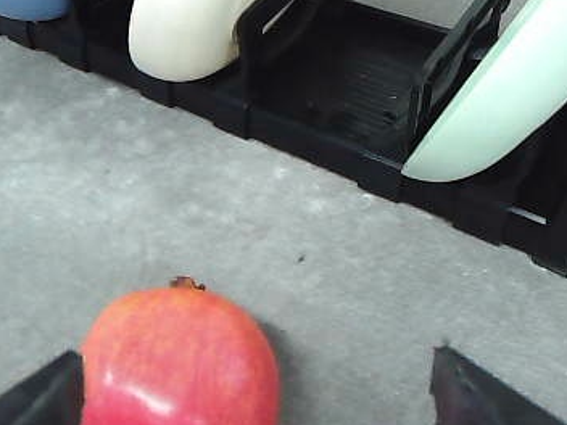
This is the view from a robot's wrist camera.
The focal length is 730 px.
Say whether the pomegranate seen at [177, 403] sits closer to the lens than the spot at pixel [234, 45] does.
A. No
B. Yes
B. Yes
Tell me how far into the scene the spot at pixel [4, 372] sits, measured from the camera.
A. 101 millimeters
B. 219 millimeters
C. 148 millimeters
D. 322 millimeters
D. 322 millimeters
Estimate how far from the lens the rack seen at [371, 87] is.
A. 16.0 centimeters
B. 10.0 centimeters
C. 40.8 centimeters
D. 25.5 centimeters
C. 40.8 centimeters
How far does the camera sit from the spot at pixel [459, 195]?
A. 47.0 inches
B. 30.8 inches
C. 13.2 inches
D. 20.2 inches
C. 13.2 inches
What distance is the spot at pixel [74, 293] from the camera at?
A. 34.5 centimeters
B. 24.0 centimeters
A. 34.5 centimeters
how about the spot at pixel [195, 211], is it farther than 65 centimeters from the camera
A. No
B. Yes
A. No
